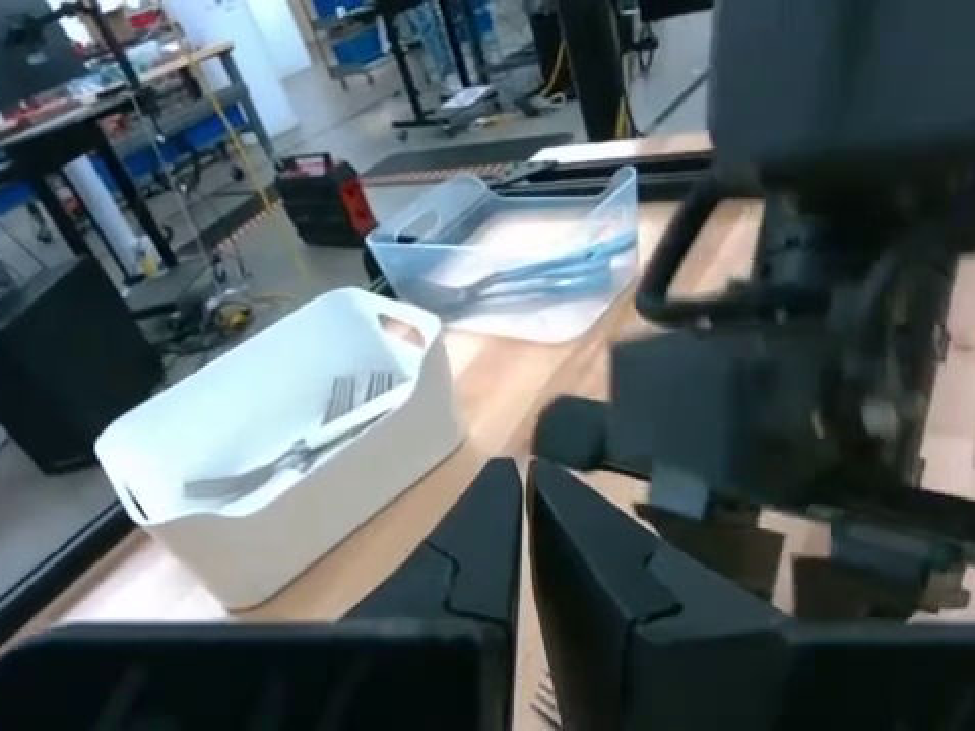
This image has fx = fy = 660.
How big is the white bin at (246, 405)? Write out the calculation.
Physical span ≈ 17.7 cm
Edges: (152, 534), (443, 352)
Apparent span = √((443 − 152)² + (534 − 352)²) = 343 px
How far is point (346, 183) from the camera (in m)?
3.075
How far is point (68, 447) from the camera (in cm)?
221.8
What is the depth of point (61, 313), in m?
2.228
